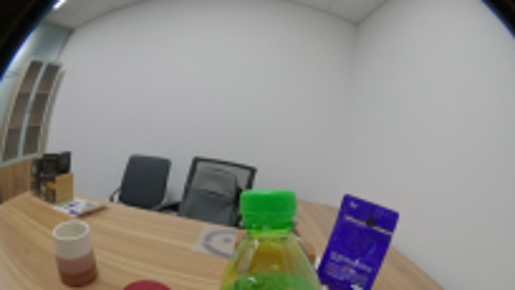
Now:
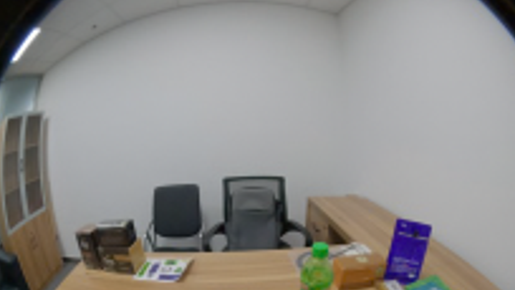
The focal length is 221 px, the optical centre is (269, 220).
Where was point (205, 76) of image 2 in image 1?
[208, 58]
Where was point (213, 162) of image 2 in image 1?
[193, 142]
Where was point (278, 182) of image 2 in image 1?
[249, 172]
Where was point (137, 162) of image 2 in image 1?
[124, 128]
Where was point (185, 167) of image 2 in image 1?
[165, 142]
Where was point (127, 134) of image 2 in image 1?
[123, 99]
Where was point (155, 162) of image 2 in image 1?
[139, 131]
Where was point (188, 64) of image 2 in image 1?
[196, 44]
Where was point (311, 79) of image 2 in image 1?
[314, 79]
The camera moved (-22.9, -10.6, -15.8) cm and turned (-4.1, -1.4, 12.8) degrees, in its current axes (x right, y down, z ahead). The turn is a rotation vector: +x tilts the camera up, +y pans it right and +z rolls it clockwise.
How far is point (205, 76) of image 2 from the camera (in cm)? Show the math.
In image 1: (208, 58)
Lens distortion: too large to triangulate
Depth by eye ≈ 142.2 cm
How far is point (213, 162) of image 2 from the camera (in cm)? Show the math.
In image 1: (193, 142)
Lens distortion: too large to triangulate
Depth by eye ≈ 167.2 cm
